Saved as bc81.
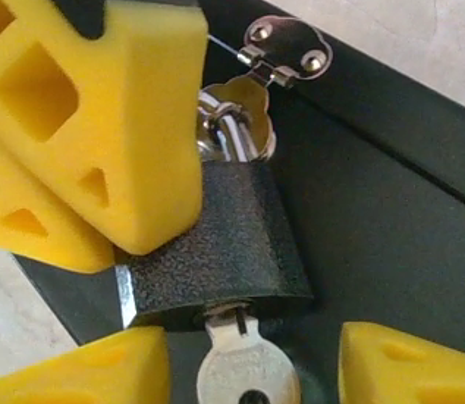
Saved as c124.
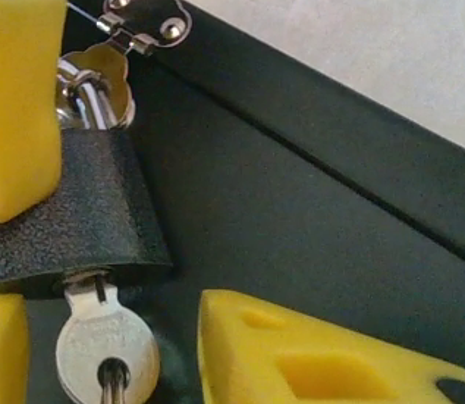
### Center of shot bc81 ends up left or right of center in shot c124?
left

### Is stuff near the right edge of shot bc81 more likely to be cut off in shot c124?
no

